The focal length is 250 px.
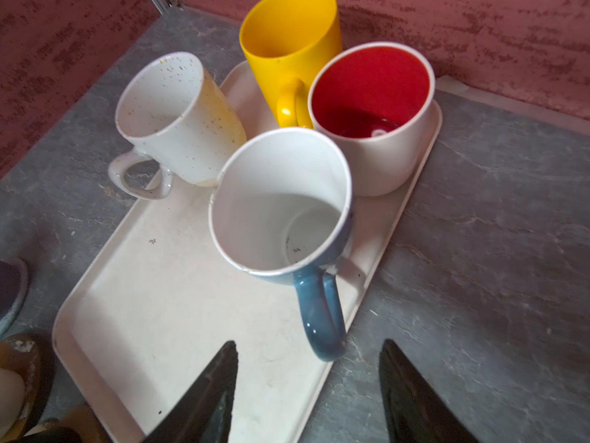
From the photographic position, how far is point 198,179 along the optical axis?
0.255 meters

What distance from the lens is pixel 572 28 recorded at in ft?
0.571

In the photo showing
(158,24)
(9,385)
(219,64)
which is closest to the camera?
(9,385)

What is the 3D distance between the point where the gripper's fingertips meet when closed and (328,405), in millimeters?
122

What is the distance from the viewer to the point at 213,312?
0.235 metres

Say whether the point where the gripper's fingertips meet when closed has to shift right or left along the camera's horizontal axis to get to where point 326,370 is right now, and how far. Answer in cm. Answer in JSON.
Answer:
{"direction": "right", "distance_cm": 2.1}

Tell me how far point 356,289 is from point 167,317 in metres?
0.182

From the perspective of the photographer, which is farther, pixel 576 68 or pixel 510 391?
pixel 576 68

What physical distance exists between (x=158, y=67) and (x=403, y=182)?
0.248m

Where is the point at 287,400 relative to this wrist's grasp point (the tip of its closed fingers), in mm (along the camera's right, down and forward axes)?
(-8, 79, 97)

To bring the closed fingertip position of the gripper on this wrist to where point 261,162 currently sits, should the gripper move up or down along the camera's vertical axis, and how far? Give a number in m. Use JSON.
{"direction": "up", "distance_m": 0.083}

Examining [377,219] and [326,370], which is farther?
[377,219]

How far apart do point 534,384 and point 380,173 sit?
0.530 ft

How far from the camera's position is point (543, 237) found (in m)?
0.180

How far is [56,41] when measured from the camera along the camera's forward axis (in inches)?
17.41

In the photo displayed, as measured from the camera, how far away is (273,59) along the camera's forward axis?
18.1 cm

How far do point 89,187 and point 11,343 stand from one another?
18.5 cm

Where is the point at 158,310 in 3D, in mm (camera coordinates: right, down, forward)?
(-134, 82, 253)

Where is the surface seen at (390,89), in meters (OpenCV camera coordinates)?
(0.078, -0.101, 0.197)

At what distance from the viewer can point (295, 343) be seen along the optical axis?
20.4 centimetres

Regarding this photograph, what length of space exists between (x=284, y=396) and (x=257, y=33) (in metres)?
0.280

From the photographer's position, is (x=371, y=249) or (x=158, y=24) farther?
(x=158, y=24)

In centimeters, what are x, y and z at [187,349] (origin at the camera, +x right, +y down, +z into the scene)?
(-9.6, 10.7, 23.0)

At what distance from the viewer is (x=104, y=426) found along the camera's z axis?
0.216m

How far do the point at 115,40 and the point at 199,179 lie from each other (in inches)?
18.31

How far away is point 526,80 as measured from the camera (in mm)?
219

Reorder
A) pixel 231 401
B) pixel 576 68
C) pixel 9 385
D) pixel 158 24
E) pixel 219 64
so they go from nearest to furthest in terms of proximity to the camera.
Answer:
pixel 231 401, pixel 576 68, pixel 9 385, pixel 219 64, pixel 158 24
